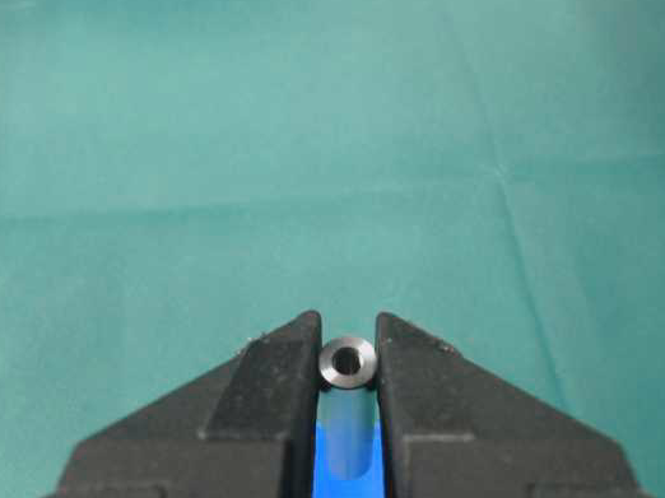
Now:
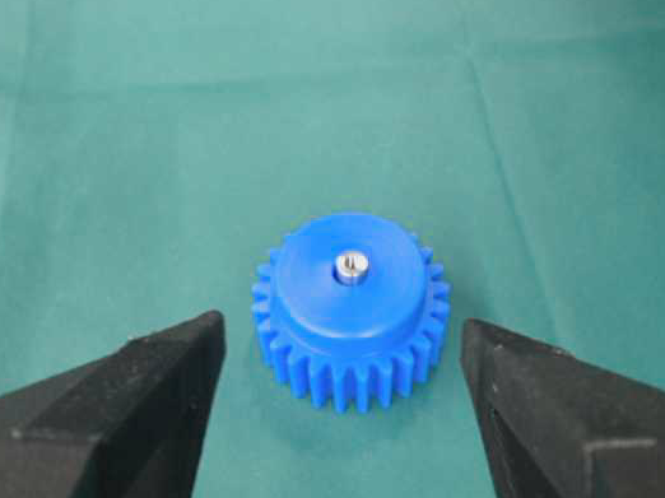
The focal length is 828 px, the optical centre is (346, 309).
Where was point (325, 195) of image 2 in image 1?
hidden
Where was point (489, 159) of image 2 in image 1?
[526, 321]
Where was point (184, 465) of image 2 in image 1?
on the gripper
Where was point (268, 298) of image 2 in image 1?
out of view
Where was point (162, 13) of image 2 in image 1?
[122, 116]
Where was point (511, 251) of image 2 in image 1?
hidden
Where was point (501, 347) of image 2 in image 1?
on the gripper
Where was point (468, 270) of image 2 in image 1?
hidden
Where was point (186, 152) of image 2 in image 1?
[140, 303]
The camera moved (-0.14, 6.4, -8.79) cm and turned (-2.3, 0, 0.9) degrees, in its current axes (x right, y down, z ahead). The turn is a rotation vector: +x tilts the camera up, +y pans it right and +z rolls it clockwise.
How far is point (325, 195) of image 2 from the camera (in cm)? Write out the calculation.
Same point in image 1: hidden, so can't triangulate
Estimated depth: about 39.5 cm
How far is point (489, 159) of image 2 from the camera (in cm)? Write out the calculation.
Same point in image 1: (526, 321)
Lens distortion: small
Without the rotation = (526, 321) rotated by (2.3, 0, -0.9) degrees = (526, 285)
Disparity in y = 285 - 159 = 126 px
Pixels from centre = 285 - 309 = -24 px
Depth = (focal length * move down - pixels from centre * move ahead) / disparity = (828 * 6.4 - (-24) * (-8.79)) / 126 = (5299.2 - 210.96) / 126 = 5088.24 / 126 = 40.4 cm
